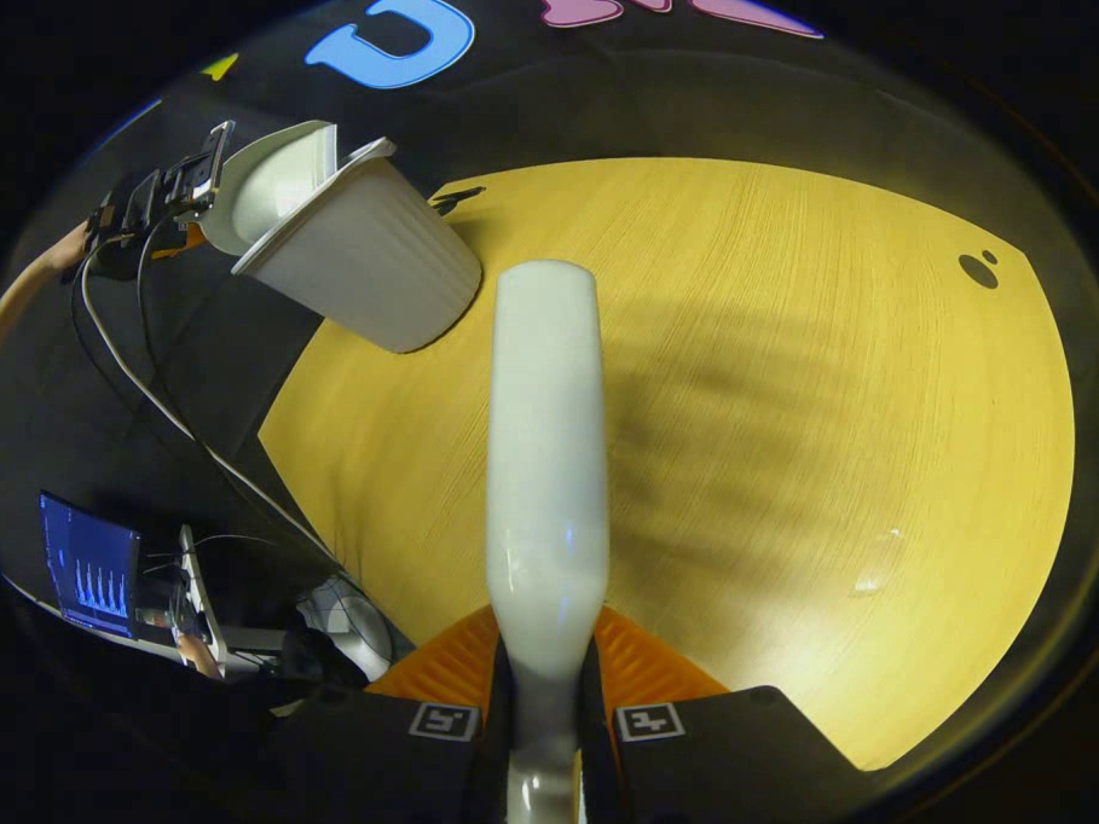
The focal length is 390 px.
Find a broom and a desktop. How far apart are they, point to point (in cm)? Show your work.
Broom: pixel (544, 457), depth: about 9.5 cm
Desktop: pixel (852, 396), depth: about 19.3 cm
Offset across the image: about 21.1 cm
Depth offset = 19.3 - 9.5 = 9.8 cm
Total distance = sqrt(offset across the image^2 + depth offset^2) = sqrt(21.1^2 + 9.8^2) = 23.3 cm
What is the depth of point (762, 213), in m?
0.266
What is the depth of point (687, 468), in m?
0.240
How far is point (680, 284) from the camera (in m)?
0.287
